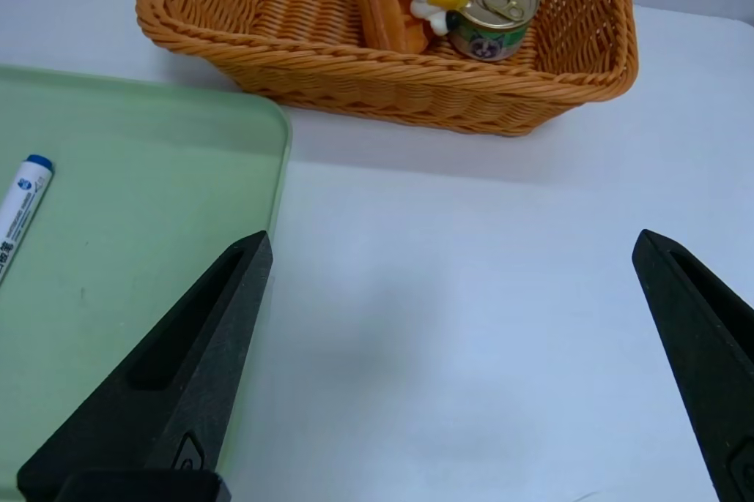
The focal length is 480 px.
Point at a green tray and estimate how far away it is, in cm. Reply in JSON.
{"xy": [166, 154], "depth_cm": 32.7}
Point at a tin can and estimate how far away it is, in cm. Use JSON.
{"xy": [475, 39], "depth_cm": 34.7}
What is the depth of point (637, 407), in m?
0.294
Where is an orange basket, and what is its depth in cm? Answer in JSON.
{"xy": [283, 45], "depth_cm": 26.9}
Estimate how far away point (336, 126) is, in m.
0.353
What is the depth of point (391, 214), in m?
0.329
